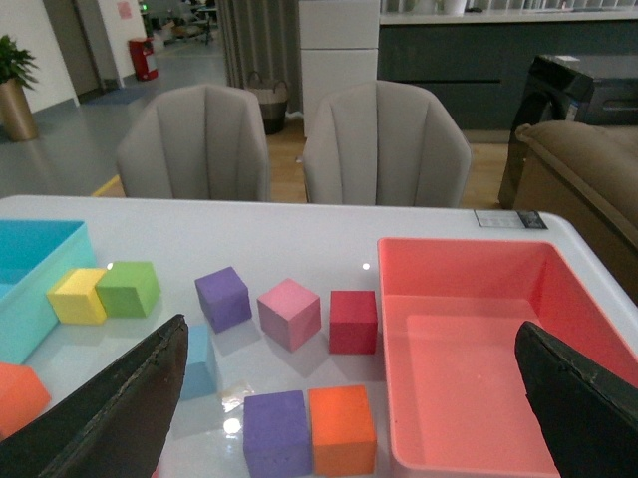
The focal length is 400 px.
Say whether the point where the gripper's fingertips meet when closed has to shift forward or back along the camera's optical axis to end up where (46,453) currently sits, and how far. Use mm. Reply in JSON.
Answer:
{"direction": "back", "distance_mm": 41}

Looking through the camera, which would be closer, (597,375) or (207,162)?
(597,375)

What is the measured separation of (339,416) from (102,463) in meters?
0.35

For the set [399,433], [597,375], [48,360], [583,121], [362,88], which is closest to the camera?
[597,375]

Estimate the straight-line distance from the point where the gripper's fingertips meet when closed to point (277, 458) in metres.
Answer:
0.33

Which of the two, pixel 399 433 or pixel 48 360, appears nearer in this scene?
pixel 399 433

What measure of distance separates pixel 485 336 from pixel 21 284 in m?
0.63

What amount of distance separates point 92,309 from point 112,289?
4.2 centimetres

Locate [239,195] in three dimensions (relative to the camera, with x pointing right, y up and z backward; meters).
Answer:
(-0.232, 0.141, -1.160)

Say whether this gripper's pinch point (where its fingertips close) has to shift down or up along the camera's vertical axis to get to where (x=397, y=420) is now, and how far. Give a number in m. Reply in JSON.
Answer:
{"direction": "down", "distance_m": 0.178}

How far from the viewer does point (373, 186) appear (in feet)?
3.61

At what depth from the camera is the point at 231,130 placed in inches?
43.48

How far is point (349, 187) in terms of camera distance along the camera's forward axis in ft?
3.58

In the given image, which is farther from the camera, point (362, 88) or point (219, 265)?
point (362, 88)

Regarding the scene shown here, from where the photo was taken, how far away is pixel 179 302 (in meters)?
0.63

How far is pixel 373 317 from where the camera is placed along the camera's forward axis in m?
0.51

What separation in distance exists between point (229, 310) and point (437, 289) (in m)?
0.32

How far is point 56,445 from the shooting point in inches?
2.38

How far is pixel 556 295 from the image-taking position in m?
0.54

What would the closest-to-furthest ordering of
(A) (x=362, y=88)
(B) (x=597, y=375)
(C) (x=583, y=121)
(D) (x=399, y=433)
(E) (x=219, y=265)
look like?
1. (B) (x=597, y=375)
2. (D) (x=399, y=433)
3. (E) (x=219, y=265)
4. (A) (x=362, y=88)
5. (C) (x=583, y=121)

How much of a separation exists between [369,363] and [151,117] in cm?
97.3

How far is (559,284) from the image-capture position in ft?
1.74

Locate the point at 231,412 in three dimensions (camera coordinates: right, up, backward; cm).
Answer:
(-10.3, -20.0, -46.6)

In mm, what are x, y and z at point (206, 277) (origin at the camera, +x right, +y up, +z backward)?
(-163, -49, -576)

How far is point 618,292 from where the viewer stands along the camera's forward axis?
0.63m

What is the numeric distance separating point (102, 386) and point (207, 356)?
419 millimetres

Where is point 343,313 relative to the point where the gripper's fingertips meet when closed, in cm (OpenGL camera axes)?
(2.3, -6.7, -41.2)
